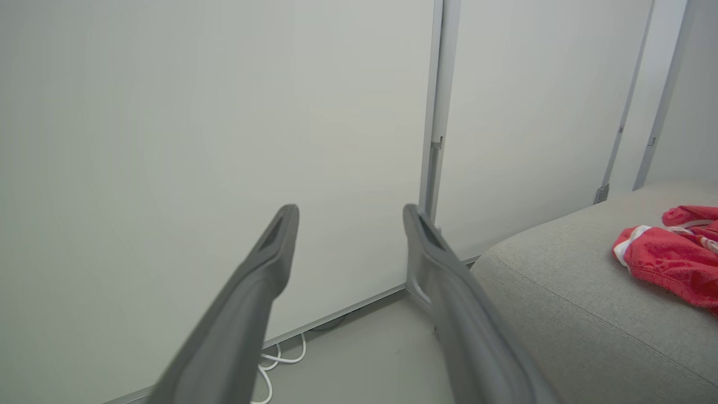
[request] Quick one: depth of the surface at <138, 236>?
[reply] 44.3 cm
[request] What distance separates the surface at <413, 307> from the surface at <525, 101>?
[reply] 71.8 cm
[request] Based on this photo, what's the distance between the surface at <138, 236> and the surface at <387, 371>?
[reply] 58.8 cm
